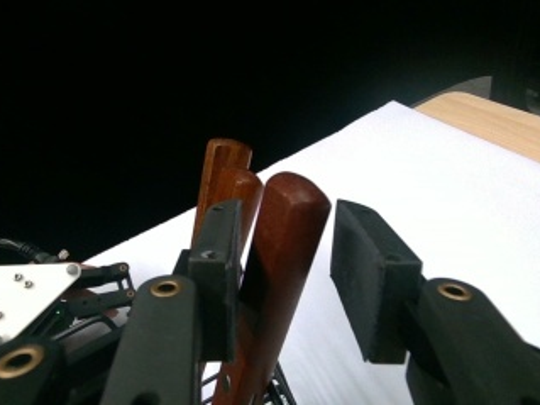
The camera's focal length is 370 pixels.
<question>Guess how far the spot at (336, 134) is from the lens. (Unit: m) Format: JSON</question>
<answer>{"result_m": 0.451}</answer>
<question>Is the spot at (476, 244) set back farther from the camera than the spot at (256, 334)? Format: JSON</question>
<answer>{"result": true}</answer>
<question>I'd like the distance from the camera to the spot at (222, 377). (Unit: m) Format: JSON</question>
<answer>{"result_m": 0.092}</answer>
